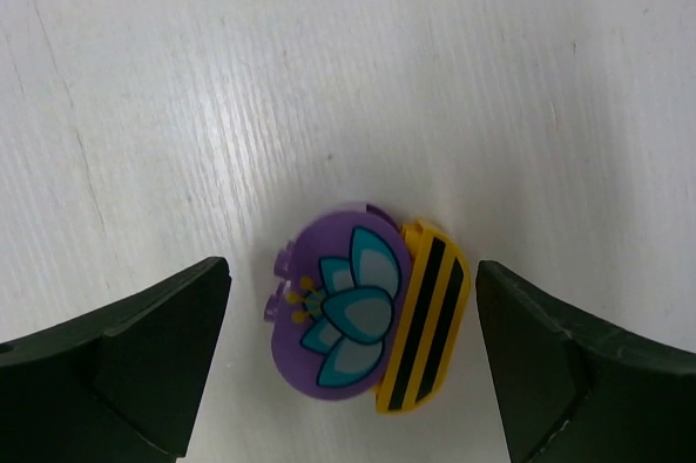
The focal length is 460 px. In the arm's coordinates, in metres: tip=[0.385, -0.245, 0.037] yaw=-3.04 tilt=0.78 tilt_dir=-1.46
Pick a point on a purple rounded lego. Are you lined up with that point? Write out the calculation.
Purple rounded lego: pixel (335, 319)
Going straight down, the gripper lands at: (350, 270)
Offset right in the picture: about -0.005 m
Offset up in the picture: about -0.015 m
Picture right, in the arm's axes = (cos(yaw), sin(yaw)) = (cos(-3.04), sin(-3.04)) = (-0.995, -0.101)
Picture up, in the arm's axes = (-sin(yaw), cos(yaw)) = (0.101, -0.995)
Move = offset right * picture right + offset up * picture up = -0.005 * (-0.995, -0.101) + (-0.015) * (0.101, -0.995) = (0.003, 0.015) m
Target = tip + move = (0.385, -0.245) + (0.003, 0.015) = (0.388, -0.230) m
Distance to move = sqrt(0.003^2 + 0.015^2) = 0.015 m
Lined up (within 0.02 m)? 0.015 < 0.02, so yes
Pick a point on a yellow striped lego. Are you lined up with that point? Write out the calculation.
Yellow striped lego: pixel (424, 318)
Going straight down, the gripper lands at: (350, 270)
Offset right in the picture: about 0.024 m
Offset up in the picture: about -0.015 m
Picture right, in the arm's axes = (cos(yaw), sin(yaw)) = (cos(-3.04), sin(-3.04)) = (-0.995, -0.101)
Picture up, in the arm's axes = (-sin(yaw), cos(yaw)) = (0.101, -0.995)
Move = offset right * picture right + offset up * picture up = 0.024 * (-0.995, -0.101) + (-0.015) * (0.101, -0.995) = (-0.025, 0.013) m
Target = tip + move = (0.385, -0.245) + (-0.025, 0.013) = (0.360, -0.232) m
Distance to move = sqrt((-0.025)^2 + 0.013^2) = 0.028 m
Lined up (within 0.02 m)? 0.028 >= 0.02, so no
